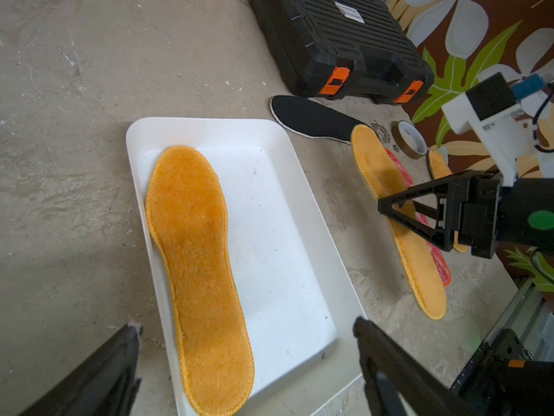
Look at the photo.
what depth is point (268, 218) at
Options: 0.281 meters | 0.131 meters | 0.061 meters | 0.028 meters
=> 0.281 meters
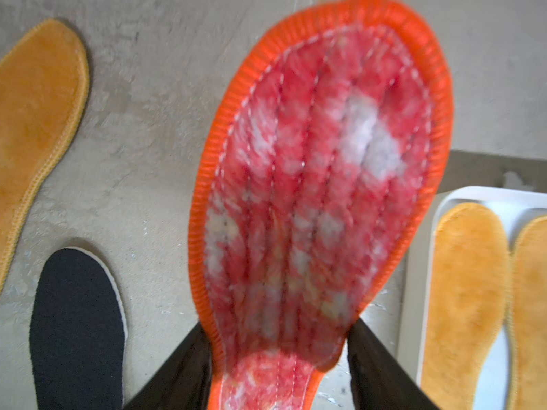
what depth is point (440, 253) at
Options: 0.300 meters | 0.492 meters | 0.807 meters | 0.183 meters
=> 0.183 meters
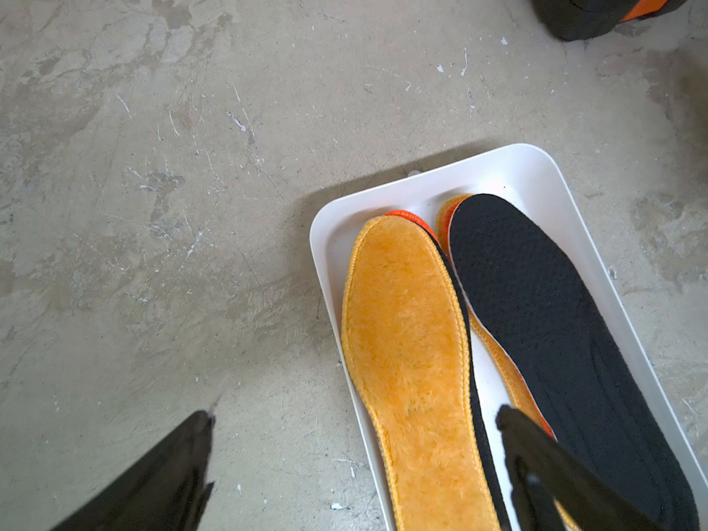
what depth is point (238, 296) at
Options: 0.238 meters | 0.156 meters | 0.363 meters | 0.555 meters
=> 0.238 meters
